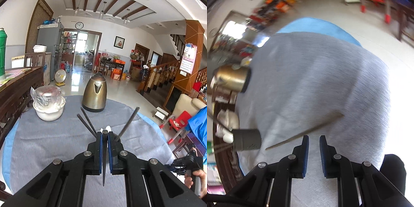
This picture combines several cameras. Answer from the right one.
Query: camera to pixel column 382, row 152 distance pls
A: 15.8 centimeters
B: 9.9 centimeters
Result: B: 9.9 centimeters
Query: Could you estimate how far pixel column 380, row 66 is from the camera?
A: 16.2 centimeters
B: 11.0 centimeters
C: 23.8 centimeters
D: 7.5 centimeters
Result: B: 11.0 centimeters
Query: camera to the grey cloth near column 311, row 72 distance pls
A: 73.5 centimeters
B: 38.2 centimeters
C: 19.9 centimeters
Result: C: 19.9 centimeters
Query: Is the grey holder cup near column 246, row 140 further away from the camera than the lone chopstick near column 305, row 132?
A: No
B: Yes
Result: B: Yes
Query: What's the distance between the lone chopstick near column 305, row 132 and pixel column 359, row 103?
A: 11.5 centimeters
B: 5.1 centimeters
C: 3.4 centimeters
D: 7.6 centimeters
Result: A: 11.5 centimeters
Query: Looking at this photo, what's the depth of pixel column 286, row 68?
A: 41.1 centimeters
B: 25.8 centimeters
Result: B: 25.8 centimeters
Query: Please tell me the depth of pixel column 299, row 33 as seen from the camera.
A: 23.0 centimeters
B: 35.1 centimeters
Result: A: 23.0 centimeters
